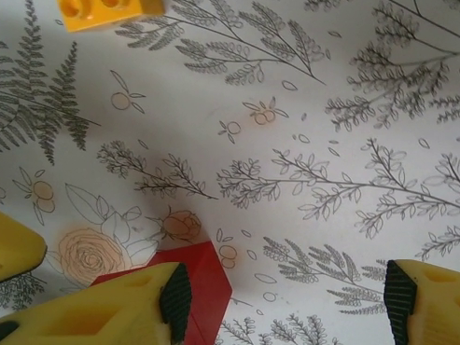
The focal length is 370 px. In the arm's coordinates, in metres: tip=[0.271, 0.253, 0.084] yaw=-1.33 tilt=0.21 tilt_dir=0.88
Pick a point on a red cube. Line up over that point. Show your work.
Red cube: pixel (211, 288)
Spot straight below the gripper: (305, 175)
Offset right in the image: about -0.043 m
Offset up in the image: about -0.052 m
Image right, in the arm's axes = (cos(yaw), sin(yaw)) = (cos(-1.33), sin(-1.33)) = (0.238, -0.971)
Image up, in the arm's axes = (-sin(yaw), cos(yaw)) = (0.971, 0.238)
Move = offset right * image right + offset up * image up = -0.043 * (0.238, -0.971) + (-0.052) * (0.971, 0.238) = (-0.061, 0.029) m
Goal = tip + move = (0.271, 0.253) + (-0.061, 0.029) = (0.210, 0.282) m
Length of the move = sqrt((-0.061)^2 + 0.029^2) = 0.068 m
Lined up before the move (within 0.02 m)? 0.068 >= 0.02, so no
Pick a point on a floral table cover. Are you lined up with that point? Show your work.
Floral table cover: pixel (348, 98)
Spot straight below the gripper: (305, 175)
Offset right in the image: about 0.018 m
Offset up in the image: about 0.035 m
Image right, in the arm's axes = (cos(yaw), sin(yaw)) = (cos(-1.33), sin(-1.33)) = (0.238, -0.971)
Image up, in the arm's axes = (-sin(yaw), cos(yaw)) = (0.971, 0.238)
Move = offset right * image right + offset up * image up = 0.018 * (0.238, -0.971) + 0.035 * (0.971, 0.238) = (0.038, -0.009) m
Goal = tip + move = (0.271, 0.253) + (0.038, -0.009) = (0.309, 0.244) m
Length of the move = sqrt(0.038^2 + (-0.009)^2) = 0.039 m
Lined up (within 0.02 m)? 0.039 >= 0.02, so no
